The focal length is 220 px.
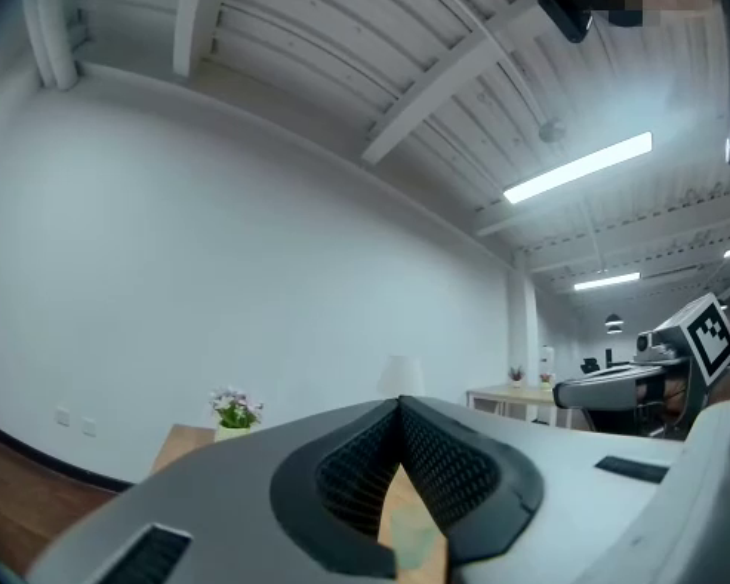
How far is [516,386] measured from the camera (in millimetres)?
1918

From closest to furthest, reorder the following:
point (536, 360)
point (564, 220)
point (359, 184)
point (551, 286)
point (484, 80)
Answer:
point (484, 80)
point (359, 184)
point (564, 220)
point (536, 360)
point (551, 286)

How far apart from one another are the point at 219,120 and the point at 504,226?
266.8 cm

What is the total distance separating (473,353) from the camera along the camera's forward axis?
82.77 inches

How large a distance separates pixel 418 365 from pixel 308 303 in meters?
0.853

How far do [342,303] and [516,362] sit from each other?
2.413 metres

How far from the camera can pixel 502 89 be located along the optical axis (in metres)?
0.947

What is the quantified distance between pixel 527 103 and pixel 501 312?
2.301m

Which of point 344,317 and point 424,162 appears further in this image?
point 424,162

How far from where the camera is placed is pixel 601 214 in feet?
5.331

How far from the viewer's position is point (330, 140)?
59.43 inches

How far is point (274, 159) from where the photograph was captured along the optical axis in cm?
139.3

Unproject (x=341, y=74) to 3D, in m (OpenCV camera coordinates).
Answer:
(-0.216, -1.438, 1.122)

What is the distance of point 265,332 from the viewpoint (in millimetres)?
1254

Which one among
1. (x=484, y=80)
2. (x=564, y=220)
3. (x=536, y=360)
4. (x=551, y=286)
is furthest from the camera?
(x=551, y=286)

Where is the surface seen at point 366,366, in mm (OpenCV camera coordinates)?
(3, 522, 1523)

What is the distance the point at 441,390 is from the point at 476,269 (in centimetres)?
139.5

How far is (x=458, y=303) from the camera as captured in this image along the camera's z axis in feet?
6.842

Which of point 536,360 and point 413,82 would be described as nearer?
point 413,82

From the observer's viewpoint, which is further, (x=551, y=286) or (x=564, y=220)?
(x=551, y=286)

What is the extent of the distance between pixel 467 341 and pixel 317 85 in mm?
2557

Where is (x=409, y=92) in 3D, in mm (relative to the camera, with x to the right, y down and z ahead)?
(243, -1293, 1112)

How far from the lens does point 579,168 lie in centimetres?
85.5
